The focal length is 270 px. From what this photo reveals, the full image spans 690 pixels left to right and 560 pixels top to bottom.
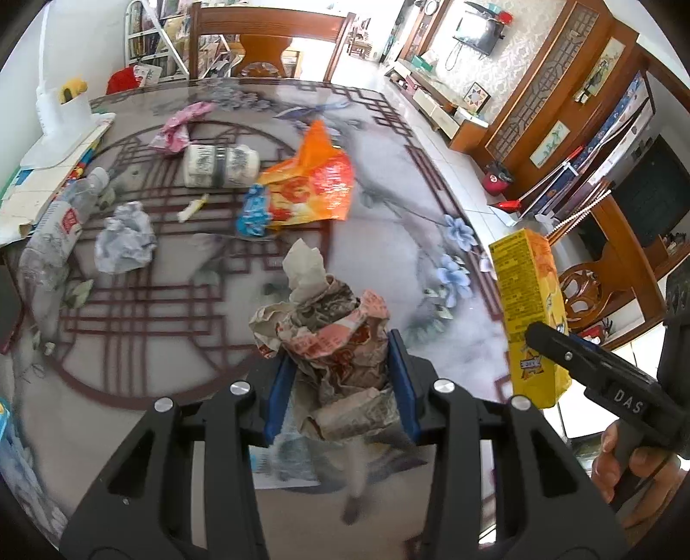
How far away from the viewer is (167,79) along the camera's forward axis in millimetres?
633

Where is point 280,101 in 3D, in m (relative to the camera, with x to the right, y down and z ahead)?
(-0.125, -0.336, 0.441)

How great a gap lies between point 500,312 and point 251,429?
1.113 ft

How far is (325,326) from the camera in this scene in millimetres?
99

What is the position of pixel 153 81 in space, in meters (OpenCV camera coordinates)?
(-0.694, -0.693, 0.590)

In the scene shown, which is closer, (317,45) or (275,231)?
(275,231)

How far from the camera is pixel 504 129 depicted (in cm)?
192.3

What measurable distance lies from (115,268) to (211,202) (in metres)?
0.140

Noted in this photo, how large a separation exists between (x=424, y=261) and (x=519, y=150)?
93.34 inches

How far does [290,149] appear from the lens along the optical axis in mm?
359

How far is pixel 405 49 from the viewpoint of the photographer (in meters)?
2.993

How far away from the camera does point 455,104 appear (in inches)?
84.45

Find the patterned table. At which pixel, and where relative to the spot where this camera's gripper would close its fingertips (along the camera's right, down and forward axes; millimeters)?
(388, 181), offset (68, -167, 248)

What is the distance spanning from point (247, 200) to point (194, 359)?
15.8 cm

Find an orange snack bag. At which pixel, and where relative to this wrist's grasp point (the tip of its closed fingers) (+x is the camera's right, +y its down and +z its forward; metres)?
(311, 185), offset (-0.031, -0.118, 0.121)

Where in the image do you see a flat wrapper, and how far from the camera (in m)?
(276, 465), 0.162 m

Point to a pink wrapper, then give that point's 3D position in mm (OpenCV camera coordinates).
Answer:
(181, 127), at (-240, -212, 299)

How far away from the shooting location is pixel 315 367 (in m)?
0.098

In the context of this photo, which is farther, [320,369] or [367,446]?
[367,446]

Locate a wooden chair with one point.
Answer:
(268, 43)

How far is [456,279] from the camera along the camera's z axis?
0.313 m

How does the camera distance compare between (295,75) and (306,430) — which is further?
(295,75)

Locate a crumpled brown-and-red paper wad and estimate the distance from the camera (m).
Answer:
(332, 345), 0.094 m
